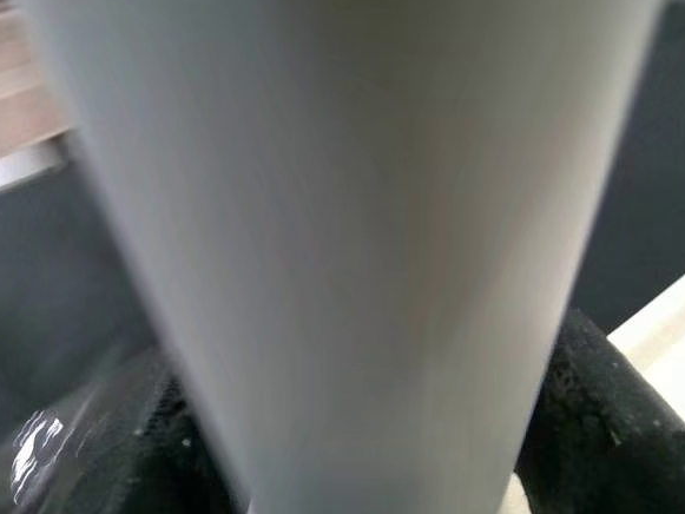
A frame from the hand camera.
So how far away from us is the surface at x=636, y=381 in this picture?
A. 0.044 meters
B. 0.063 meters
B
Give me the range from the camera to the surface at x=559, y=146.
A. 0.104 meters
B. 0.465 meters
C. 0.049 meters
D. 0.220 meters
C
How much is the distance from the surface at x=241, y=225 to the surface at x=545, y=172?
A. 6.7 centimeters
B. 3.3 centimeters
B
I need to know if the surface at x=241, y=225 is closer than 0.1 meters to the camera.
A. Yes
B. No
A
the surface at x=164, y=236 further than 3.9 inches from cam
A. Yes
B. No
B
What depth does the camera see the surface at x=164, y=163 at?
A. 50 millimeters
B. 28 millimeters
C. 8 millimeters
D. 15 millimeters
A
